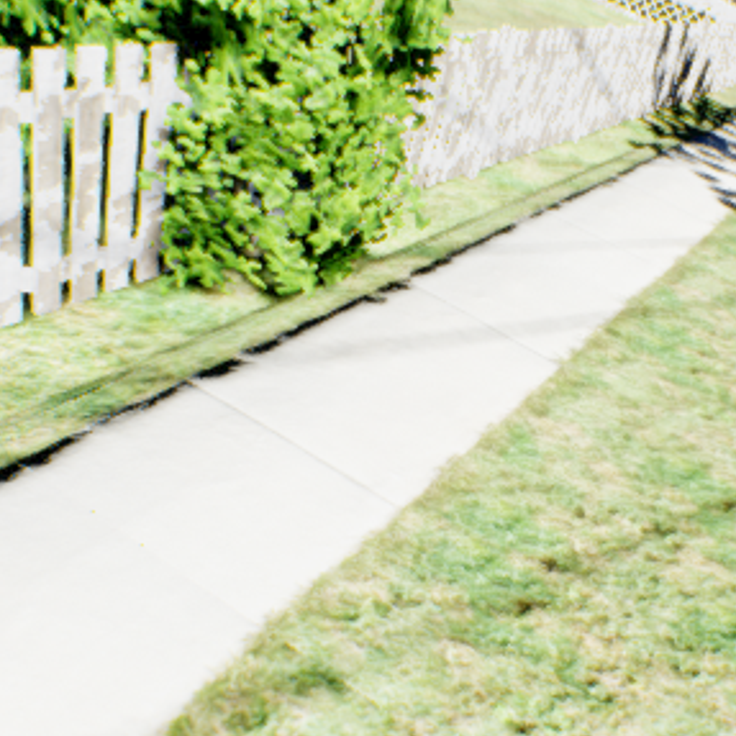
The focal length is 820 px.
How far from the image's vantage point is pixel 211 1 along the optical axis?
3642 millimetres

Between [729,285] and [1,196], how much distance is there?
532 cm

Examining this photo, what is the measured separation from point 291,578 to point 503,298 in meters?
2.84

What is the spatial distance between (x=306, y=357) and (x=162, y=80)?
144 centimetres

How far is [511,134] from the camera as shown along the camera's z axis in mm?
7669

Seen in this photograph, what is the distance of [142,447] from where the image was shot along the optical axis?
11.9 feet

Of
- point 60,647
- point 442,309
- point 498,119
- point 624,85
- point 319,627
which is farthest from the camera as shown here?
point 624,85

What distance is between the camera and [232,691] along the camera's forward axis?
2.75 meters

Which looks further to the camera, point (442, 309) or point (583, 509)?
point (442, 309)

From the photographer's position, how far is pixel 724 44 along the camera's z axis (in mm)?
12961

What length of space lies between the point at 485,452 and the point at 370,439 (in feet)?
1.87

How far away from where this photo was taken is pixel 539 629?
3152mm

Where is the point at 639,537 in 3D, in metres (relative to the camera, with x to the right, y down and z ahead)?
(1.30, 0.81, 3.71)

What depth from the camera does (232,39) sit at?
13.1ft

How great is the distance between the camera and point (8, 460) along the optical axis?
3426mm

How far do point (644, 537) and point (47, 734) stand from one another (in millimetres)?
2501

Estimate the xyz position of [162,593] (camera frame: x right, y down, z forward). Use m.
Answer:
(-0.68, 0.79, 3.03)

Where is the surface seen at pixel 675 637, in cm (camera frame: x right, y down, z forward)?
(129, 114, 323)

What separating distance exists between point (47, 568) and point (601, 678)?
200 cm

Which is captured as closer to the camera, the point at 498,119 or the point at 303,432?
the point at 303,432

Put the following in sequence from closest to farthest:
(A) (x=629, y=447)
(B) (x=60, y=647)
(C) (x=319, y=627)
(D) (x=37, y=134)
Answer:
1. (B) (x=60, y=647)
2. (C) (x=319, y=627)
3. (D) (x=37, y=134)
4. (A) (x=629, y=447)

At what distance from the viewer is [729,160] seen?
1018 cm

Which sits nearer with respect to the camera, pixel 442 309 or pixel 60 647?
pixel 60 647
